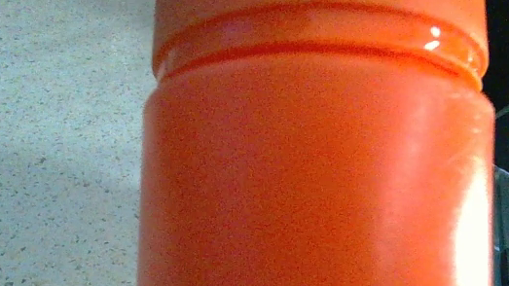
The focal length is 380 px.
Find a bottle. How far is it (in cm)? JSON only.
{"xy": [315, 212], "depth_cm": 4.6}
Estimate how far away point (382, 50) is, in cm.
4.9
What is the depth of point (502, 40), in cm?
13.3
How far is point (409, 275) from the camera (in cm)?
4.7
